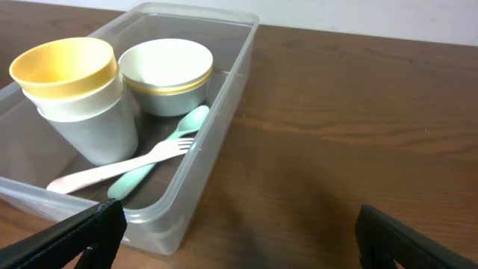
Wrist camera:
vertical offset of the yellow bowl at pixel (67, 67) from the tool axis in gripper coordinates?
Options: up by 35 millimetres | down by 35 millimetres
up by 35 millimetres
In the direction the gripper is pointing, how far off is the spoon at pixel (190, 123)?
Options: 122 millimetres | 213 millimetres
213 millimetres
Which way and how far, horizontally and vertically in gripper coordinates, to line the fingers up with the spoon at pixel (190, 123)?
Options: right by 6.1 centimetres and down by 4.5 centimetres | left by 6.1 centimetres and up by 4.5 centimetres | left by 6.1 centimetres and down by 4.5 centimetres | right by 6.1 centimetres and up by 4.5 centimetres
left by 6.1 centimetres and down by 4.5 centimetres
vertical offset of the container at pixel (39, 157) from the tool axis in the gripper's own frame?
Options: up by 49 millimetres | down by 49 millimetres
down by 49 millimetres
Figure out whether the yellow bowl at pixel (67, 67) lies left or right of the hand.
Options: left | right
left
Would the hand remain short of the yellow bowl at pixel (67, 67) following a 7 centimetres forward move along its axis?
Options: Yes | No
Yes
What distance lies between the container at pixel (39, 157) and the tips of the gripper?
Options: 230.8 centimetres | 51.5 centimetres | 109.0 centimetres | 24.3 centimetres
24.3 centimetres
